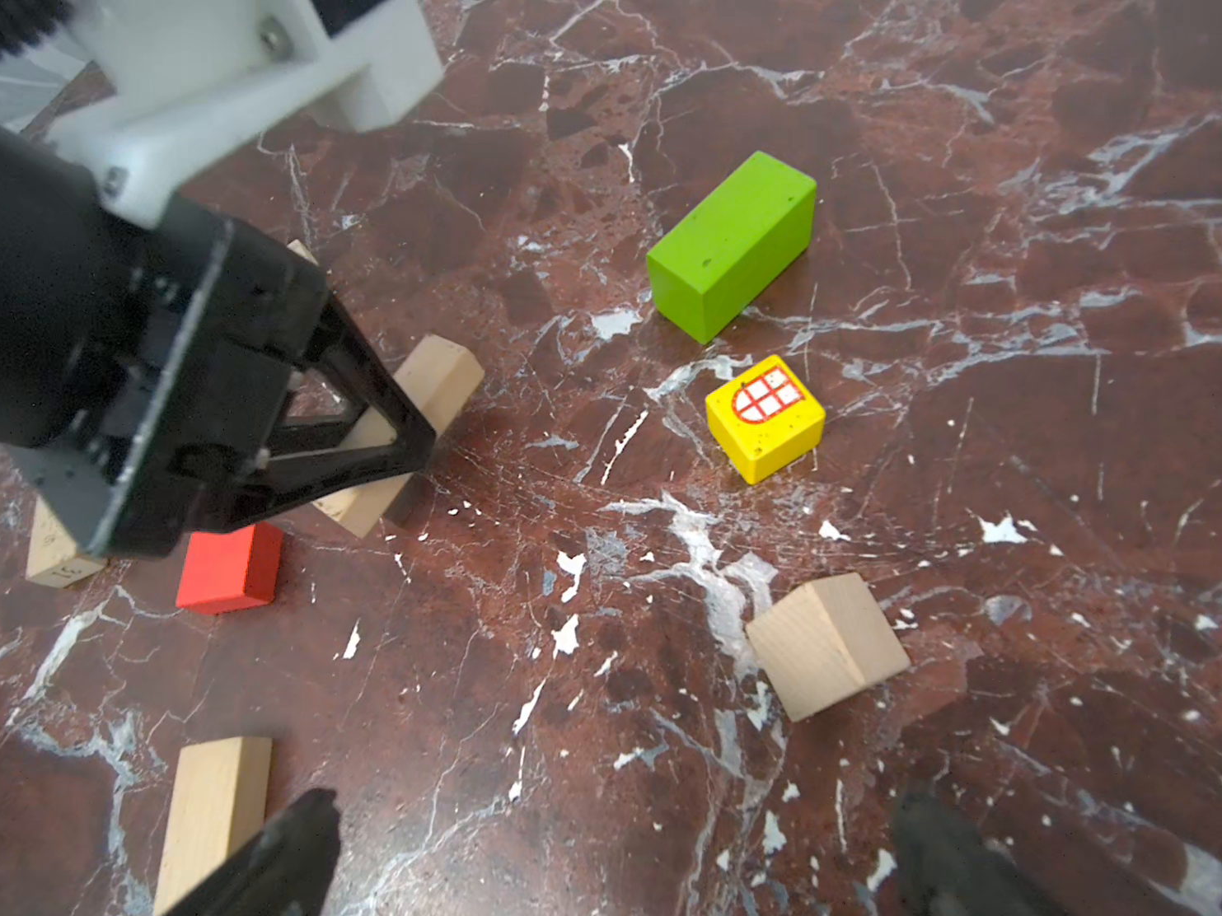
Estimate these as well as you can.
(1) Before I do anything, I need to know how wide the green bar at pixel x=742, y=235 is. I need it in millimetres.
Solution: Probably around 39 millimetres.
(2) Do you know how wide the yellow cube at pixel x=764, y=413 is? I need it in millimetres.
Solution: The yellow cube at pixel x=764, y=413: about 33 millimetres.
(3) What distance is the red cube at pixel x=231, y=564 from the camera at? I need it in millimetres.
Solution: 216 millimetres.
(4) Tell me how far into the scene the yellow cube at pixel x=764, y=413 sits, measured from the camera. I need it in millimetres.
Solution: 185 millimetres, roughly.
